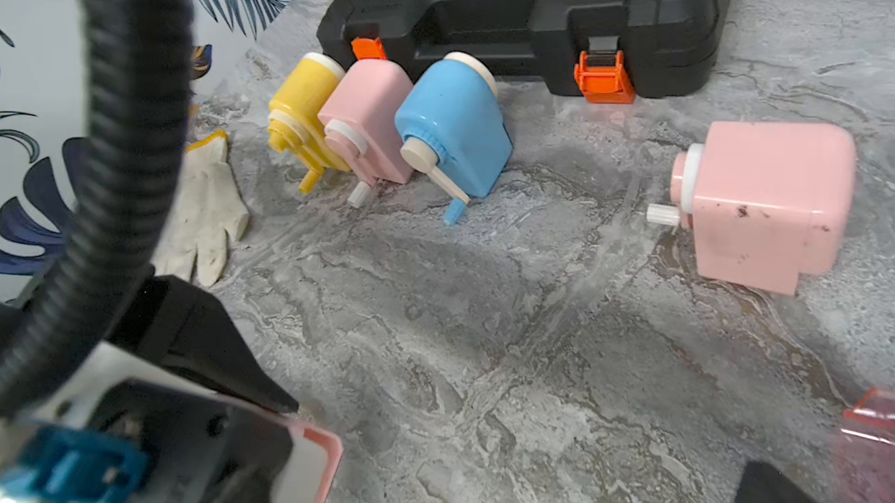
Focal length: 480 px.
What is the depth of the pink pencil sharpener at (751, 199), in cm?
23.9
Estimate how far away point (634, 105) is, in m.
0.38
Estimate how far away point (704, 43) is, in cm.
32.7
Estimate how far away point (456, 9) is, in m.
0.42
